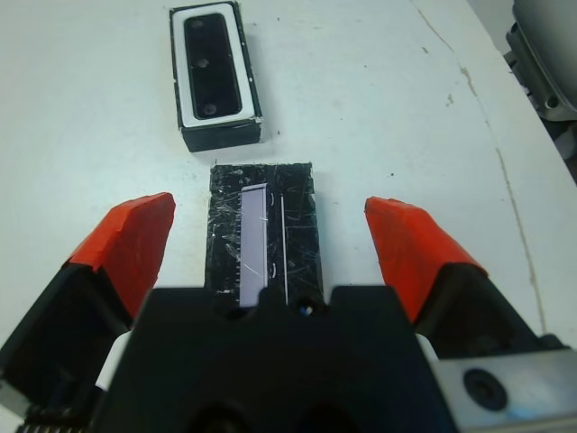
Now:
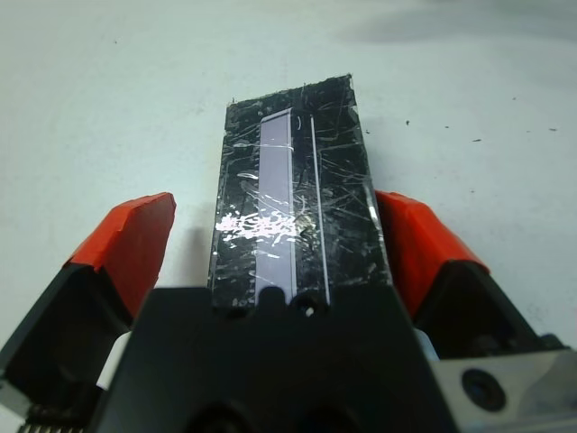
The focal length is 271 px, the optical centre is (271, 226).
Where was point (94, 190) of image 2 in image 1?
[78, 76]
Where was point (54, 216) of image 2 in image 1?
[51, 95]
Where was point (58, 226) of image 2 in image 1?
[56, 100]
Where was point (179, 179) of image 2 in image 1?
[142, 63]
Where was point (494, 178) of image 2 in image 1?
[336, 49]
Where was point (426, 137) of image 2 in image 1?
[301, 29]
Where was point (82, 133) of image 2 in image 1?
[57, 40]
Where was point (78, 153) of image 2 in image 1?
[58, 54]
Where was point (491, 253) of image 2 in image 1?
[331, 85]
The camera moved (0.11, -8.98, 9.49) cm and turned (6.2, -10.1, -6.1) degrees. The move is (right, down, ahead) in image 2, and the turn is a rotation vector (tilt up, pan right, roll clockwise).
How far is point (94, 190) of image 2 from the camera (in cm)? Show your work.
In image 1: (78, 76)
Lens distortion: small
With the camera's turn undone = (78, 76) rotated by (-6.2, 10.1, 6.1) degrees = (163, 110)
Parallax in y = 110 - 190 = -80 px
Pixels from centre = 110 - 226 = -116 px
Depth = (focal length * move down - pixels from centre * move ahead) / parallax = (271 * (-8.98) - (-116) * 9.49) / (-80) = (-2433.58 - (-1100.84)) / (-80) = -1332.74 / (-80) = 16.7 cm
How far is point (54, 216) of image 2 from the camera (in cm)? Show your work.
In image 1: (51, 95)
Lens distortion: small
With the camera's turn undone = (51, 95) rotated by (-6.2, 10.1, 6.1) degrees = (139, 124)
Parallax in y = 124 - 216 = -92 px
Pixels from centre = 124 - 226 = -102 px
Depth = (focal length * move down - pixels from centre * move ahead) / parallax = (271 * (-8.98) - (-102) * 9.49) / (-92) = (-2433.58 - (-967.98)) / (-92) = -1465.6 / (-92) = 15.9 cm
